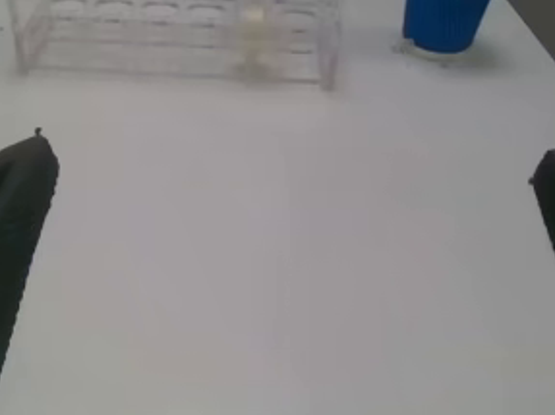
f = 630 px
> Estimate, in the real 3D scene, the distance from the spot at pixel (x=219, y=379) to the spot at pixel (x=262, y=307). (in m)
Somewhere around 0.046 meters.
> Camera distance of the spot at pixel (x=445, y=352) in m?
Its depth is about 0.307 meters.
> Depth to the spot at pixel (x=262, y=307), please. (in m)
I'd estimate 0.316 meters.
> Which one is closer to the lens, the spot at pixel (x=538, y=286) or the spot at pixel (x=33, y=29), in this image?
The spot at pixel (x=538, y=286), by the look of it.
> Find out if the spot at pixel (x=219, y=379) is farther than 0.55 meters from the camera
Answer yes or no.
No.
> the spot at pixel (x=511, y=298) vs the spot at pixel (x=345, y=379), which is further away
The more distant is the spot at pixel (x=511, y=298).
